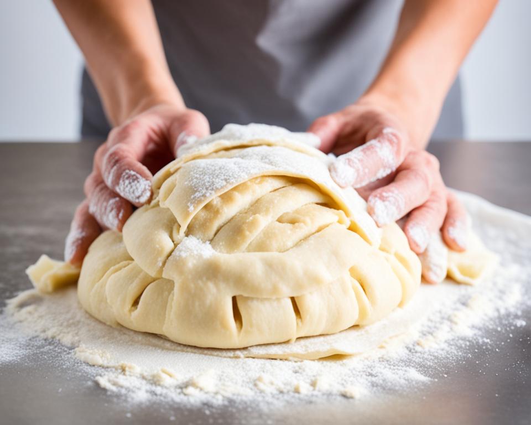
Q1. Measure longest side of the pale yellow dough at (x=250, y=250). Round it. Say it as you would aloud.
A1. Twelve inches.

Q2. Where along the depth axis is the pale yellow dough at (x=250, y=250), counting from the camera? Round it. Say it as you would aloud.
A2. Twenty-nine inches.

